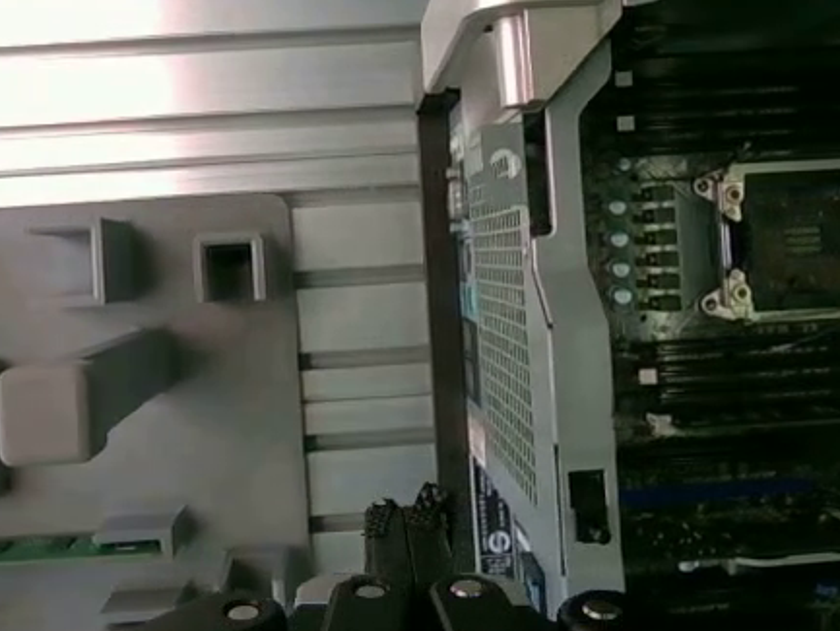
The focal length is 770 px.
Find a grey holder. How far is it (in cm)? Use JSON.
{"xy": [59, 410], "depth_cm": 23.0}
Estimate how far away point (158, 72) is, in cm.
37.9
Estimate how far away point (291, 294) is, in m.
0.373
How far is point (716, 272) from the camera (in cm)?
36.1
